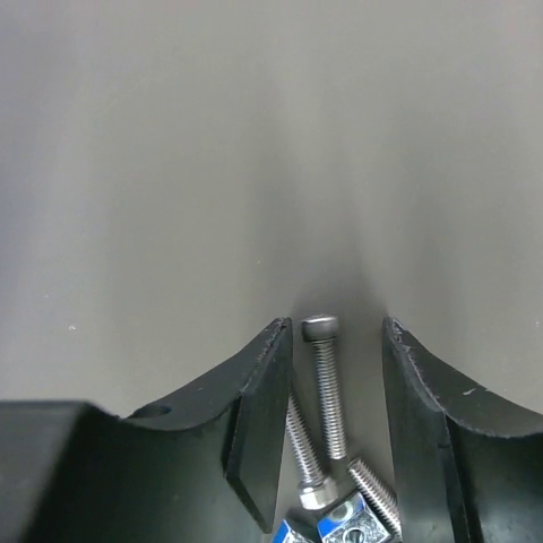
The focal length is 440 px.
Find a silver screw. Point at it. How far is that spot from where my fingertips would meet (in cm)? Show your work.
Where the fingertips would meet: at (335, 329), depth ≈ 14.9 cm
Silver screw: at (327, 389), depth ≈ 15.0 cm
Ahead = object depth - fingertip depth = 15.0 - 14.9 = 0.1 cm
Right of the fingertips ≈ -0.3 cm
Down from the fingertips ≈ 2.1 cm
Distance = sqrt(ahead^2 + right^2 + down^2) = sqrt(0.1^2 + (-0.3)^2 + 2.1^2) = 2.1 cm
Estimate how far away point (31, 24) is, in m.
0.169
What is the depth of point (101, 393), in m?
0.161
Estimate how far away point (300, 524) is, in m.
0.152
